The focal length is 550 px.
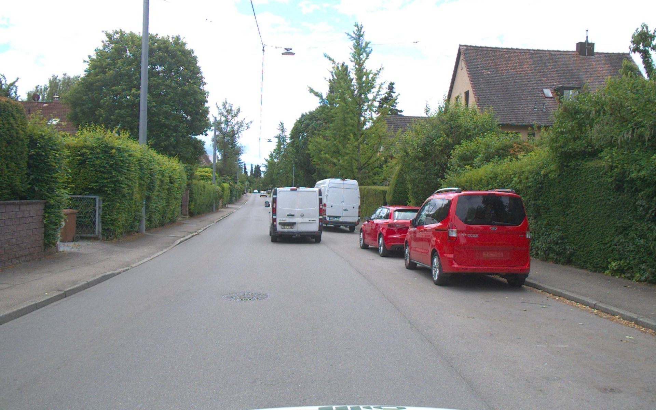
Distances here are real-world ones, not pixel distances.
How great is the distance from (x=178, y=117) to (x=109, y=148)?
2421 cm

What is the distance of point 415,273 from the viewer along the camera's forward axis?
11.8 meters

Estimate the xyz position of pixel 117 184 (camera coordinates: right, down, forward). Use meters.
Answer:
(-6.71, -0.51, 17.18)

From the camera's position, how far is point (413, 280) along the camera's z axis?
1063cm

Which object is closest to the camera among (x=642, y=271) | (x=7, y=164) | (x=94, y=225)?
(x=642, y=271)

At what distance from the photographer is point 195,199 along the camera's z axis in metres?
37.7

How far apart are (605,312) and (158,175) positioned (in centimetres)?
1760

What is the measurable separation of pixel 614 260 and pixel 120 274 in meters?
9.92

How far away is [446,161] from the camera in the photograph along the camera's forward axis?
81.7ft

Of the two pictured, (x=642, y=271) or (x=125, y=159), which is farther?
(x=125, y=159)

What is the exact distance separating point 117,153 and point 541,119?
2452 cm

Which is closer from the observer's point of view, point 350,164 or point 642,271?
point 642,271

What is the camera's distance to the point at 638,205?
995 centimetres

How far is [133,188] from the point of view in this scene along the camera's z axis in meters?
18.7

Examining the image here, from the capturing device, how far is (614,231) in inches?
423

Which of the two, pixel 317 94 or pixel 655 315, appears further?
pixel 317 94

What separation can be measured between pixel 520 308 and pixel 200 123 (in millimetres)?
31319

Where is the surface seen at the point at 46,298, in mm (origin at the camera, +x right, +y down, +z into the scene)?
(-4320, 1391, 8320)

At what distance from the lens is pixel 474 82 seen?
115ft

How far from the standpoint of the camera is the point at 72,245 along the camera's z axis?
14.9 meters

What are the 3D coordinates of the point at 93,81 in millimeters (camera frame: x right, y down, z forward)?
(-14821, -7073, 34021)

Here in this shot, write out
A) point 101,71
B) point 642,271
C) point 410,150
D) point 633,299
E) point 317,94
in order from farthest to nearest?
point 317,94, point 101,71, point 410,150, point 642,271, point 633,299

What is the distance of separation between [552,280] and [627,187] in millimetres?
2149
